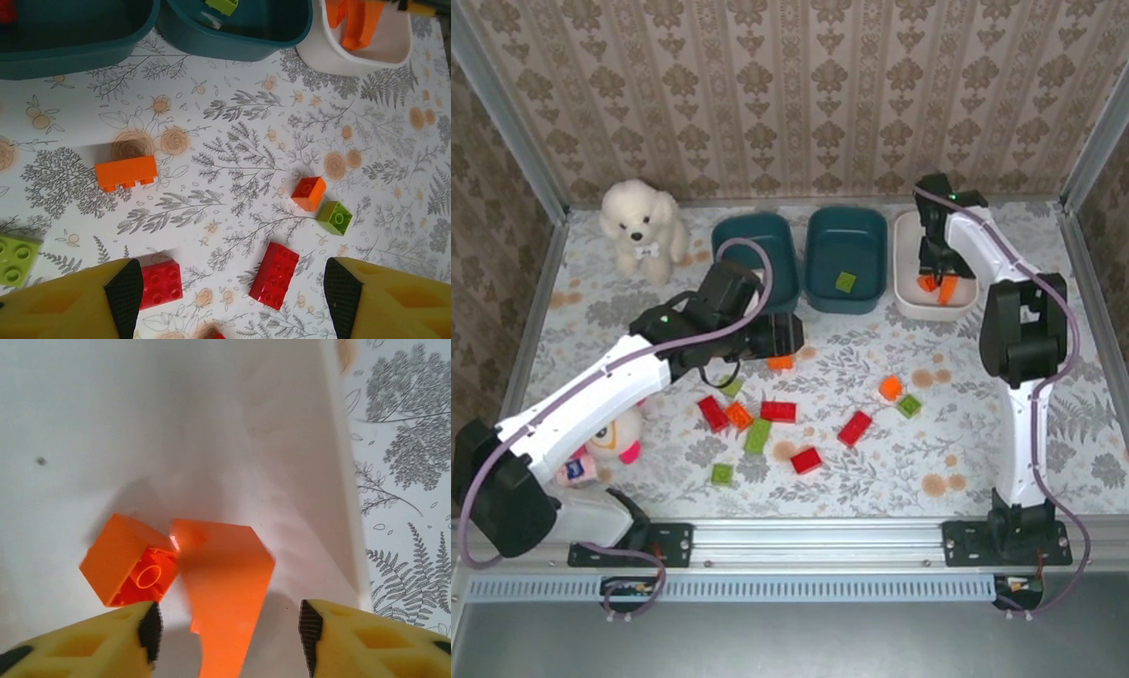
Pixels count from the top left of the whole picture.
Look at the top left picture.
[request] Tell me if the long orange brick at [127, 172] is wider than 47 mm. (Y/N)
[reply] N
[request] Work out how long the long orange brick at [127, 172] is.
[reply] 48 mm
